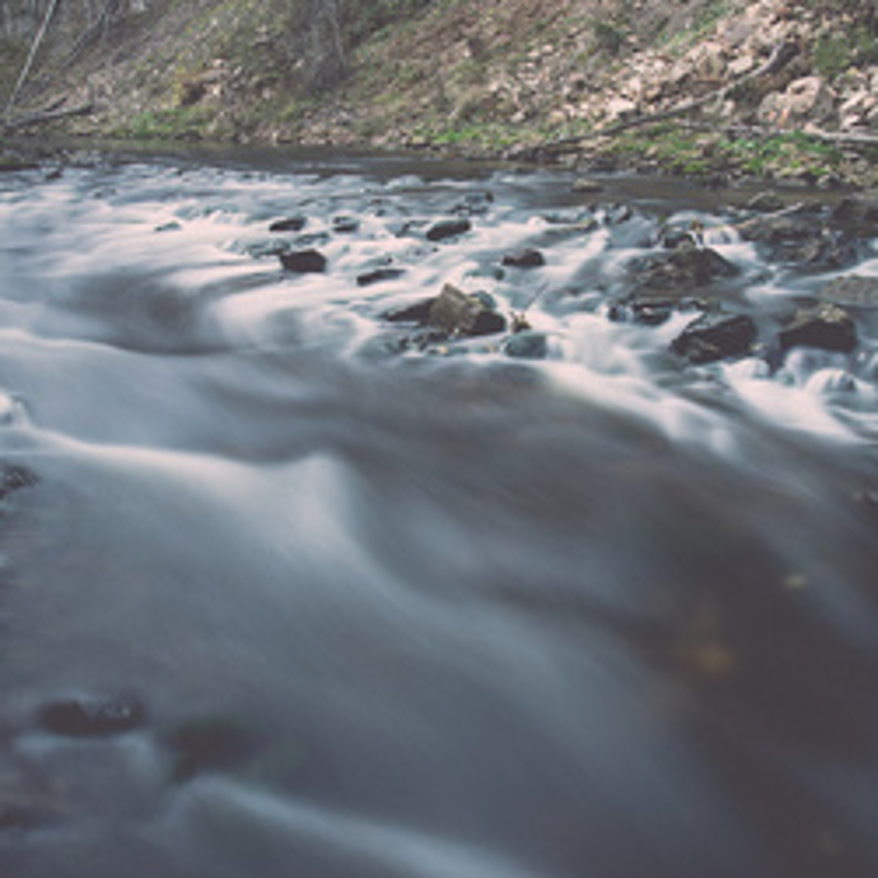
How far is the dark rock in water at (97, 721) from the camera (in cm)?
197.2
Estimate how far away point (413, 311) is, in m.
5.289
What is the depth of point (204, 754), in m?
1.947
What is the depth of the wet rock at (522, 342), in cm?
456.2
